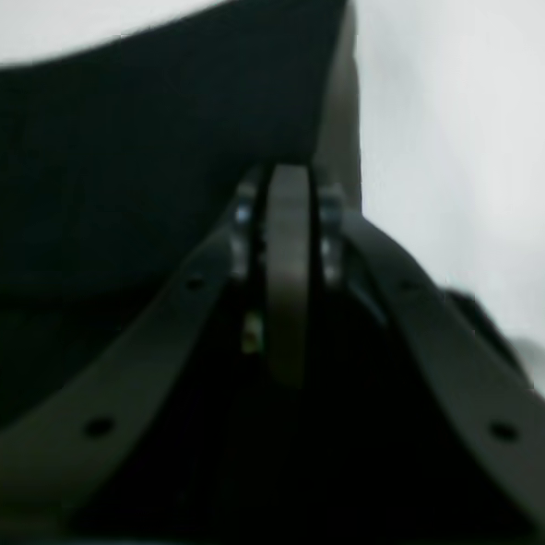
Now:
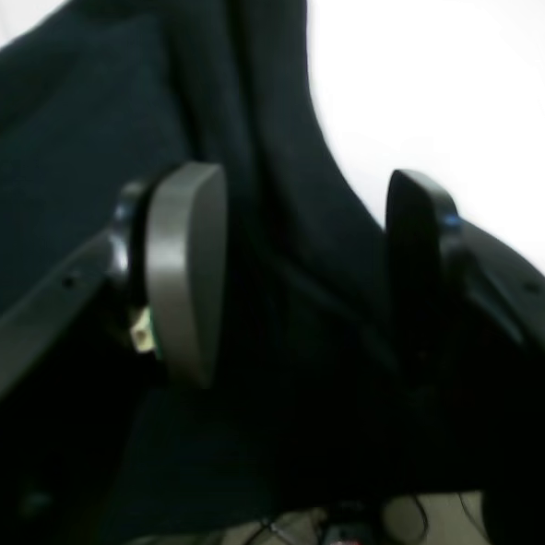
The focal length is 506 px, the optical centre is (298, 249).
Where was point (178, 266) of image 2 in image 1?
moved
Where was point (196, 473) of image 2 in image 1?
out of view
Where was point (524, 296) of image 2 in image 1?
on the gripper
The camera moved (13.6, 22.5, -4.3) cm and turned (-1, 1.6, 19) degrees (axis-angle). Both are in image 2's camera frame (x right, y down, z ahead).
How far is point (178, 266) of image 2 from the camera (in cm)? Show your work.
Same point in image 1: it moved, so can't triangulate
Depth: about 8.5 cm
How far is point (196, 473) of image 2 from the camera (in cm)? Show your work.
Same point in image 1: out of view, so can't triangulate
Depth: about 17.3 cm
